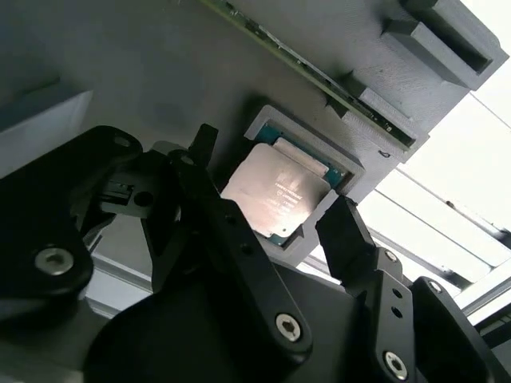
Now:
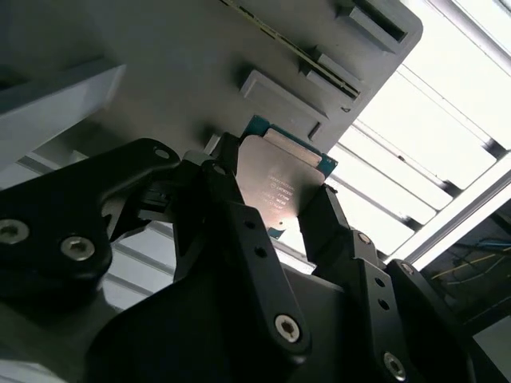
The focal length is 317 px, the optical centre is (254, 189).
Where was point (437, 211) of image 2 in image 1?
[491, 268]
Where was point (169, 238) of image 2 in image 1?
hidden
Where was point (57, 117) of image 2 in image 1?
out of view
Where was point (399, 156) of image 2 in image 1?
[447, 202]
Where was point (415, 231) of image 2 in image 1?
[462, 289]
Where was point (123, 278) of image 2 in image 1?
hidden
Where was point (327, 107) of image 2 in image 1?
[360, 150]
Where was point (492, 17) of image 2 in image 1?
out of view
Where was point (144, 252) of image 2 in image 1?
hidden
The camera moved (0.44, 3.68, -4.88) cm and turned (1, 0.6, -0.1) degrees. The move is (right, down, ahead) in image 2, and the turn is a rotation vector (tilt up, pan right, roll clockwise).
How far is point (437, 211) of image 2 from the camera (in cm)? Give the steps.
Match in image 1: (491, 268)
Lens distortion: small
Corrected for the turn = (491, 268) rotated by (-1, -0.6, 0.1) degrees = (487, 274)
Disparity in y = 274 - 211 = 63 px
Pixels from centre = 274 - 189 = 85 px
Depth = (focal length × move down - pixels from centre × move ahead) / disparity = (317 × 3.68 - 85 × (-4.88)) / 63 = (1166.56 - (-414.8)) / 63 = 1581.36 / 63 = 25.1 cm
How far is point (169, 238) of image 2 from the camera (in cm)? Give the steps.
Match in image 1: hidden, so can't triangulate
Depth ≈ 26.9 cm
